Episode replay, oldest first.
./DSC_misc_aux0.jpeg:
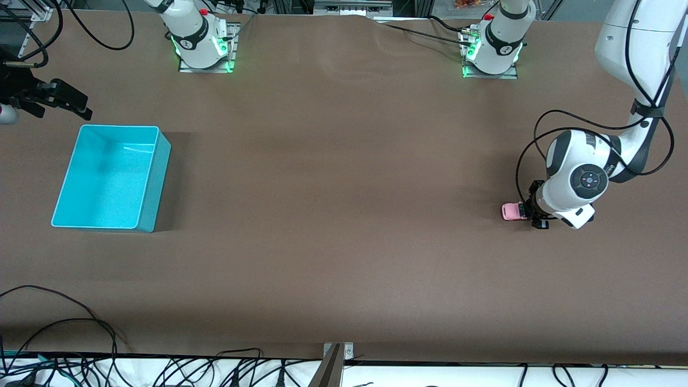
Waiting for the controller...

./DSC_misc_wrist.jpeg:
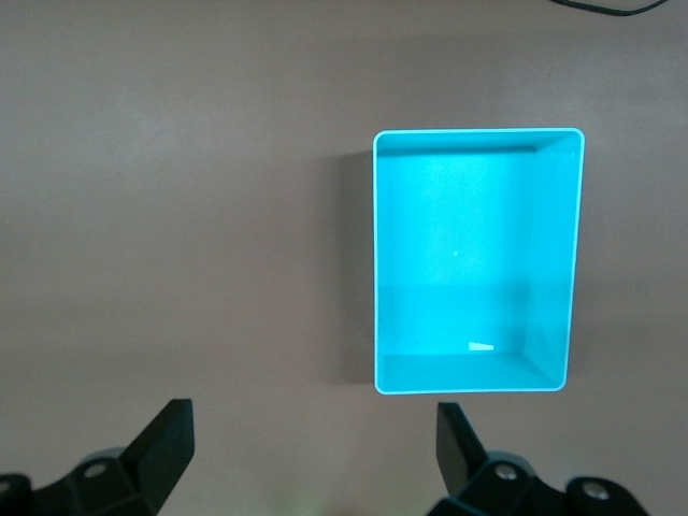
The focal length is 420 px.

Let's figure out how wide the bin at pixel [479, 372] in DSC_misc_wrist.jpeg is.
approximately 251 mm
